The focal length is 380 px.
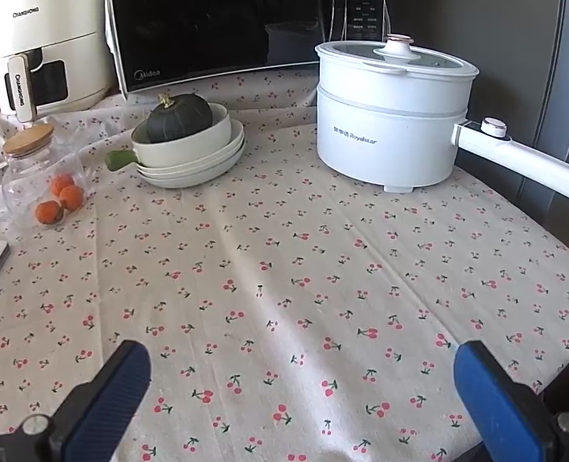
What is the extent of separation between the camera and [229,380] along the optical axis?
288 mm

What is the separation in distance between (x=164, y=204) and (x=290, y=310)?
0.26 m

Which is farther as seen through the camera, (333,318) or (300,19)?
(300,19)

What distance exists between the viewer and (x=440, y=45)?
0.67 meters

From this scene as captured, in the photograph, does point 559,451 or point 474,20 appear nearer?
point 559,451

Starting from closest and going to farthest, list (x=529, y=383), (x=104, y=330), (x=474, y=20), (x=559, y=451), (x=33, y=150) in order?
(x=559, y=451)
(x=529, y=383)
(x=104, y=330)
(x=33, y=150)
(x=474, y=20)

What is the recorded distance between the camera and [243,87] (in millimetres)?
613

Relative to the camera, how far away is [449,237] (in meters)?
0.42

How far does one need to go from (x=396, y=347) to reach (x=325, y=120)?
32.9 cm

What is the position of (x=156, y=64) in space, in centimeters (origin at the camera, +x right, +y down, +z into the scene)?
(-19.8, -25.5, 51.2)

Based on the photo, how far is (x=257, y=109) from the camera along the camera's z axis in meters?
0.65

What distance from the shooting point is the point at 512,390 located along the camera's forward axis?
0.248 feet

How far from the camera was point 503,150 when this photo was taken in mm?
407

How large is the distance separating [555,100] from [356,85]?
33.5 centimetres

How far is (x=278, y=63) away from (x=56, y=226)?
1.414 ft

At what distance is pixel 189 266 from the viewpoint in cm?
39.8

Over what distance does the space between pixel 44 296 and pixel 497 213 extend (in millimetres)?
584

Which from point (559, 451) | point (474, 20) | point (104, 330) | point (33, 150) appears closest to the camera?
point (559, 451)

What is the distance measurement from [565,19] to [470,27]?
223 millimetres

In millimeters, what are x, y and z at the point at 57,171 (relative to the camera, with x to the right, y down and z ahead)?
(-372, -98, 529)

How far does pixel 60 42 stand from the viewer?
49.7 centimetres

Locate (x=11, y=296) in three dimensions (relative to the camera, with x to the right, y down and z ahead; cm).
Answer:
(-32.8, 7.5, 35.7)
